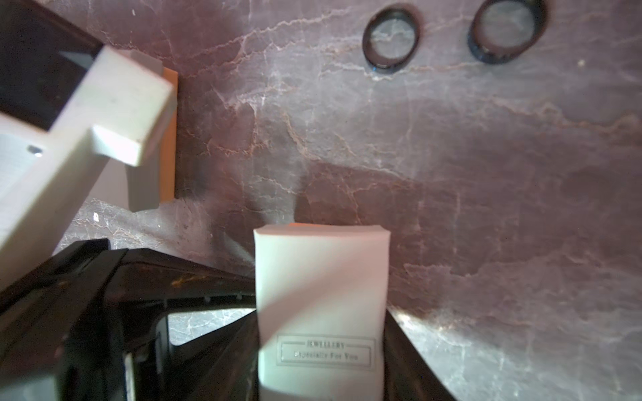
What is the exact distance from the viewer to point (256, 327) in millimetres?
84

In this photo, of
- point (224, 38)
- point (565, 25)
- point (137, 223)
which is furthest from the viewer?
point (137, 223)

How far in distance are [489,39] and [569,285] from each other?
97 millimetres

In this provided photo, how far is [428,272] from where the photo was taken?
107 millimetres

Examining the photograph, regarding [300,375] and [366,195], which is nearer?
[300,375]

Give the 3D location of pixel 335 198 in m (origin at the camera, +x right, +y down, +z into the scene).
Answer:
(0.010, 0.001, 0.118)

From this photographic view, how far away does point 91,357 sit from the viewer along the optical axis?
64mm

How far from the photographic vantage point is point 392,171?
10.7 centimetres

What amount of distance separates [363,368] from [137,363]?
0.078 meters

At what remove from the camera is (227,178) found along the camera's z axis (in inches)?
5.44

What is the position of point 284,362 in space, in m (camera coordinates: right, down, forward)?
(-0.012, 0.056, 0.081)

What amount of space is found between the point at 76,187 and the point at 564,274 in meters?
0.187

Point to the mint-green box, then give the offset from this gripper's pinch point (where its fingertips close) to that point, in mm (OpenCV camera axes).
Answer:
(320, 263), offset (1, -28, -16)

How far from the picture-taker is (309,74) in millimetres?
115

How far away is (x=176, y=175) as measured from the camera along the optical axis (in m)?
0.151

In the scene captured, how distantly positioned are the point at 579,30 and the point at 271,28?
128 mm

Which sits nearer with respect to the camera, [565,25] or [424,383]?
[424,383]

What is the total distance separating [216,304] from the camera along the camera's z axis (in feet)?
0.316
